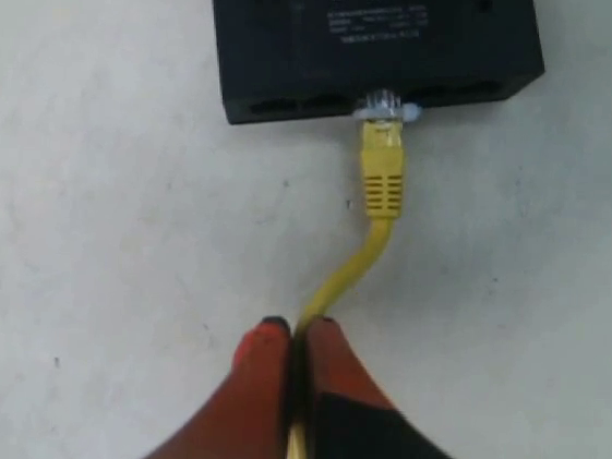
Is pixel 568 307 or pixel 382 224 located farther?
pixel 568 307

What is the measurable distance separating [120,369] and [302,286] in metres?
0.052

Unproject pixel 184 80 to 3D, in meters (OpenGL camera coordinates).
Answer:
(-0.035, 0.043, -0.152)

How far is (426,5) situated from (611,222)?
83mm

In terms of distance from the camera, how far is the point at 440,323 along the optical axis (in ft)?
0.488

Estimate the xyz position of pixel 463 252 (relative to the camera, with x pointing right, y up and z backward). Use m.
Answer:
(0.044, -0.006, -0.152)

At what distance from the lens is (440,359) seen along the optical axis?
14.8 centimetres

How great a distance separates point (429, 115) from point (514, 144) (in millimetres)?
26

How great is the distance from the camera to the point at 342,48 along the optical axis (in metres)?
0.124

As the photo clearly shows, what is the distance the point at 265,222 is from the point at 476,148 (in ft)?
0.211

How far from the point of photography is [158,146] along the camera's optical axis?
14.9 centimetres

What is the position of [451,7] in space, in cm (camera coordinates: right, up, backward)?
(3.4, 5.3, -12.7)

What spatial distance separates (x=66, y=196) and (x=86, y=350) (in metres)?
0.042

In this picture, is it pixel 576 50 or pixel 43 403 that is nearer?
pixel 43 403

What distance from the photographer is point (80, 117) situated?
0.149 metres

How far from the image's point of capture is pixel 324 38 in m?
0.124

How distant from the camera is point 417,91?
132 millimetres

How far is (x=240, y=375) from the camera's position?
0.089 meters

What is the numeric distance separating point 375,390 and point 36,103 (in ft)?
0.400

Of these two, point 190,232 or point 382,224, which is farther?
point 190,232

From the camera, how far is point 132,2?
6.06 inches
